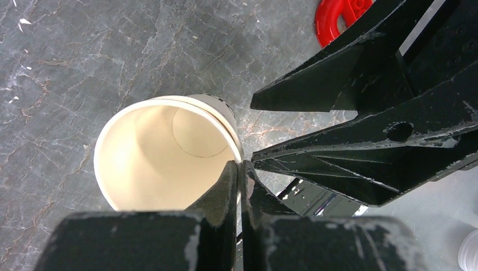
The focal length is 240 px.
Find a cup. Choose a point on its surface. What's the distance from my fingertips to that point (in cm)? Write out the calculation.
Where the fingertips would meet: at (239, 166), depth: about 14.9 cm
Cup: at (168, 142), depth: about 19.8 cm
Forward = object depth - fingertip depth = 19.8 - 14.9 = 4.9 cm
Right of the fingertips: about -5.9 cm
Down from the fingertips: about -1.3 cm
Total distance = sqrt(forward^2 + right^2 + down^2) = sqrt(4.9^2 + (-5.9)^2 + (-1.3)^2) = 7.8 cm
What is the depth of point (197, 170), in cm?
20.0
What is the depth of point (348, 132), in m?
0.112
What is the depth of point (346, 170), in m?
0.128
